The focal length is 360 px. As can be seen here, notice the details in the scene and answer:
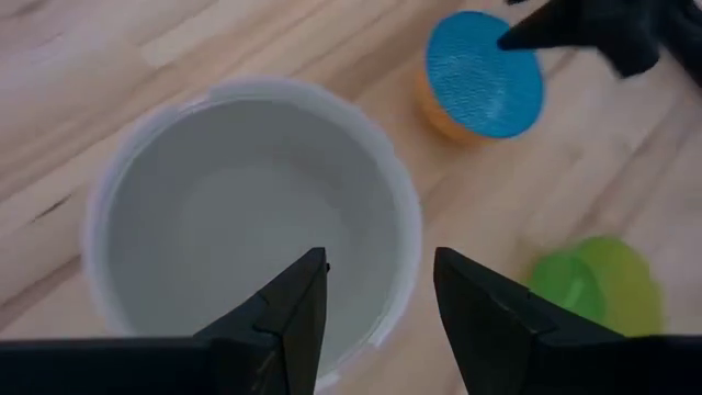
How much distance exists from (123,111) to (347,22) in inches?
8.48

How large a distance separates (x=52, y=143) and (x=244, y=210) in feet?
0.474

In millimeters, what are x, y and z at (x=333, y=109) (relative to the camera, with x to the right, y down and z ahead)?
(-13, -59, 229)

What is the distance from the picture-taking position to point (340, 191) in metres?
0.283

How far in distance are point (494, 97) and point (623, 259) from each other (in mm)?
208

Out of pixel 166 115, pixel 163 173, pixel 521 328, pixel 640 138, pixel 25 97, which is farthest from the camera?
pixel 640 138

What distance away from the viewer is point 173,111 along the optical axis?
20.0cm

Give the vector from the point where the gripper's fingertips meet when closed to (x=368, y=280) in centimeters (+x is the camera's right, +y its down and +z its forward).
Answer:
(0.0, 3.8, 14.3)

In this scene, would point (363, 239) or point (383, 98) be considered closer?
point (363, 239)

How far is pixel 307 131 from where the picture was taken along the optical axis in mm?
248

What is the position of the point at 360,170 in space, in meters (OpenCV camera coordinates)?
(0.005, -0.021, 0.249)

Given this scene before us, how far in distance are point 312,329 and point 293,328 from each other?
0.017 m

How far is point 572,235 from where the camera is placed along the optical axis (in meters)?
0.374

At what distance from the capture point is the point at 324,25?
1.113 feet

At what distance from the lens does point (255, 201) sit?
0.287 m

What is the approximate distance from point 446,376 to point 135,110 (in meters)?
0.337

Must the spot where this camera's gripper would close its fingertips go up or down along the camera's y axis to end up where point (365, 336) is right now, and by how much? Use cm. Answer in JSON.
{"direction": "down", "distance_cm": 6.1}

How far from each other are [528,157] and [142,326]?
0.369 m

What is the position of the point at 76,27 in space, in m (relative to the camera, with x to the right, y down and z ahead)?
(-0.218, -0.136, 0.276)

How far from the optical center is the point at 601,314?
0.361 m

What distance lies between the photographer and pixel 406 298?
214mm

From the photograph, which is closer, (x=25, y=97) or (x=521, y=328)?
(x=521, y=328)

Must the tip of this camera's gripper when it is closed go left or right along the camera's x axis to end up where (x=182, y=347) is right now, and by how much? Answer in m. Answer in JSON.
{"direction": "left", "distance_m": 0.027}

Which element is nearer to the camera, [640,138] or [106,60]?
[106,60]

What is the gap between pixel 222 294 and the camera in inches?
10.51

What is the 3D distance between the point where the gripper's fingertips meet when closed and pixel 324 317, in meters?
0.026

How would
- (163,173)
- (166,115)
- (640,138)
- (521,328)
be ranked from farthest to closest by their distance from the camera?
(640,138) > (163,173) > (166,115) > (521,328)
